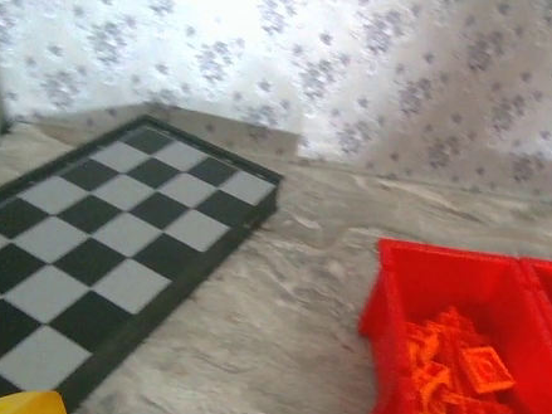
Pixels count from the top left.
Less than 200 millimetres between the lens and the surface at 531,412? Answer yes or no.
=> No.
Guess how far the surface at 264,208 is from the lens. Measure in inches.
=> 19.3 inches.
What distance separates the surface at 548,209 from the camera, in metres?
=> 0.608 metres.
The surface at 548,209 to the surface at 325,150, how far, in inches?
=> 11.6 inches.
